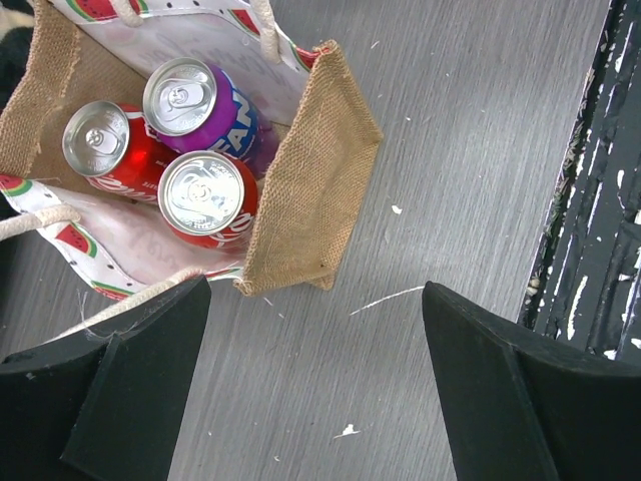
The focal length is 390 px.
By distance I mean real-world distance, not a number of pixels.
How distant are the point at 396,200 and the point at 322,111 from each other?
135 millimetres

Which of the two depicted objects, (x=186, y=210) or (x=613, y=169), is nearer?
(x=186, y=210)

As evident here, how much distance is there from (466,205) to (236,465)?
30.0 cm

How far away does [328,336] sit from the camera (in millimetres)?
336

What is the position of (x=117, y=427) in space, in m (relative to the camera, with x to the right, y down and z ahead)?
(-0.043, 0.040, 0.083)

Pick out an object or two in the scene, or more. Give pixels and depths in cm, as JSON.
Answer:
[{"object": "bag", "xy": [310, 200], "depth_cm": 24.7}]

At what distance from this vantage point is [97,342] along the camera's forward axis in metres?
0.08

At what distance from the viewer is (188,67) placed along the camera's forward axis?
0.26m

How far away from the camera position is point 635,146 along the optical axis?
0.974 ft

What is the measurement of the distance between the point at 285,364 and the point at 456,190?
0.679 ft

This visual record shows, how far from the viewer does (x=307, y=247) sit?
27.7 centimetres

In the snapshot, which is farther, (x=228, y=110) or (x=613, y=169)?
(x=613, y=169)

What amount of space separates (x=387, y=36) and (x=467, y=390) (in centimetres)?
33.0

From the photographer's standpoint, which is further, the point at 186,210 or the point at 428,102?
the point at 428,102

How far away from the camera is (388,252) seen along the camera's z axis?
33.1 centimetres

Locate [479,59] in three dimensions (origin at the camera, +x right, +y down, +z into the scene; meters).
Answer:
(0.134, -0.154, 0.328)

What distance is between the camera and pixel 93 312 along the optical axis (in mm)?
388

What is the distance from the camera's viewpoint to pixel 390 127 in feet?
1.11
